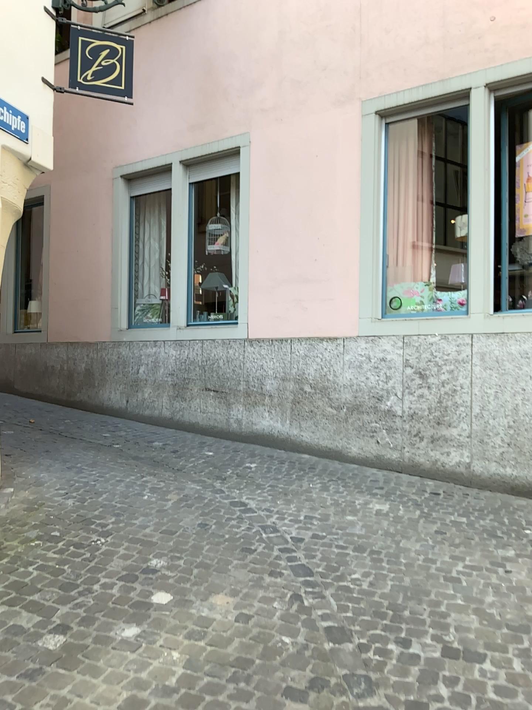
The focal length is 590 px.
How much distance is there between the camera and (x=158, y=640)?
2.45m

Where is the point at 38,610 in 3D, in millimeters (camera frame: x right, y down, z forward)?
(-1026, 1154, 2668)

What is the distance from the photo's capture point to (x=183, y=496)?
14.2 feet

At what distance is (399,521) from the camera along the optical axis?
13.2 ft

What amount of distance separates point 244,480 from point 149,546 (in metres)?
1.54

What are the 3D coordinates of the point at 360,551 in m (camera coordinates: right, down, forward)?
(0.55, 1.17, 3.48)

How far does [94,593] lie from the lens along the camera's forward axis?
9.28ft

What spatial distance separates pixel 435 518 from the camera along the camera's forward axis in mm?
4102

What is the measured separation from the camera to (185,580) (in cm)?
302

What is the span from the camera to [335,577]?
3.14m

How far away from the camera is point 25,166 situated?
4.34 m

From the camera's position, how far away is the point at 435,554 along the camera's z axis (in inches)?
136

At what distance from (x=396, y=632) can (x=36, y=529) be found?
7.21ft

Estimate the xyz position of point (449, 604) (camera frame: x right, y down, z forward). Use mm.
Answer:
(868, 1201, 2838)

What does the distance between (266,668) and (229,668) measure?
0.46ft
